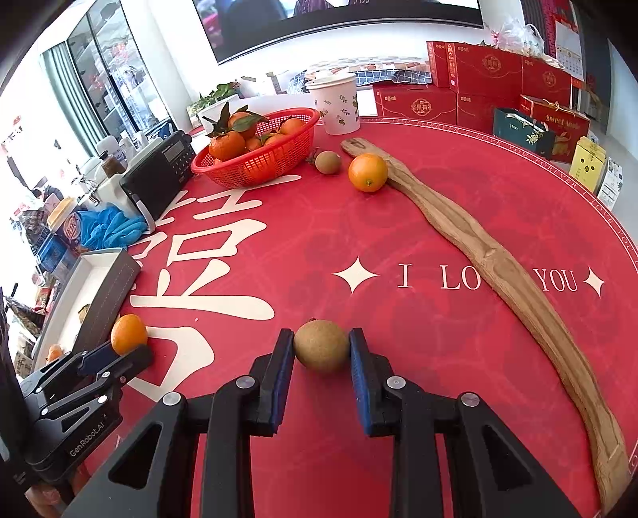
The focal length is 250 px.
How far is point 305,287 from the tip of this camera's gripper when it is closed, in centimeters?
4.3

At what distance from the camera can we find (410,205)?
0.611 ft

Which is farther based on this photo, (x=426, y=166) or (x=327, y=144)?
(x=327, y=144)

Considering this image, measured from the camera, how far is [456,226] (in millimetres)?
150

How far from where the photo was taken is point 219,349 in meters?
0.147

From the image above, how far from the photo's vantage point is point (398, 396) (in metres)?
0.068

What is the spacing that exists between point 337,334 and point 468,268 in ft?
0.318

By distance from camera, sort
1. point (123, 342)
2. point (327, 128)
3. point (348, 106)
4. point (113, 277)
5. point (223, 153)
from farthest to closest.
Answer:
point (327, 128) > point (348, 106) > point (223, 153) > point (113, 277) > point (123, 342)

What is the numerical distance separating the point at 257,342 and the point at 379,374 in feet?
0.285

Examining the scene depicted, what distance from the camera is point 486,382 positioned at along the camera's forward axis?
96mm

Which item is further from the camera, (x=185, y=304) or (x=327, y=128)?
(x=327, y=128)

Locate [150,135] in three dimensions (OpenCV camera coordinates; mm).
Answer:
(-1376, -1103, 1395)

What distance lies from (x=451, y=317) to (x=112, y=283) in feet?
0.996

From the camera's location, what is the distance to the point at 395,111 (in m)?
1.020

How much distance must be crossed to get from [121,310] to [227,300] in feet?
0.508

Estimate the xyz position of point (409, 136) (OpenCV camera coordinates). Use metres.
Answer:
(0.113, -0.175, 0.267)

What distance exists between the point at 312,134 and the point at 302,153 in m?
0.027

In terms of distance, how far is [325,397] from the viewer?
0.377ft

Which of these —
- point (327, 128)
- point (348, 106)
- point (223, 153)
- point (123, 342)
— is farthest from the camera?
point (327, 128)

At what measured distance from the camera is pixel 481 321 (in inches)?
4.56

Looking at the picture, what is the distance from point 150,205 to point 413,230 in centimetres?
34.4

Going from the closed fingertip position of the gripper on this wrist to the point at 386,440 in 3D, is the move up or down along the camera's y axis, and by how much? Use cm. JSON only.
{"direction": "down", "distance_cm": 4.3}

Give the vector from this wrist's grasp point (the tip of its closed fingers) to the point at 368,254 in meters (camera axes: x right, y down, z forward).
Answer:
(0.031, -0.049, 0.036)

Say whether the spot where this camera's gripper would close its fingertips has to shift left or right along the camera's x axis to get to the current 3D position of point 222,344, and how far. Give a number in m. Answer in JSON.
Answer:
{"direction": "left", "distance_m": 0.067}

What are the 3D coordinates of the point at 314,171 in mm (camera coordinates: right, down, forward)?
(-8, -113, 257)

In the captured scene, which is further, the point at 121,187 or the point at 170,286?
the point at 121,187

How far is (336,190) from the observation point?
22.2 cm
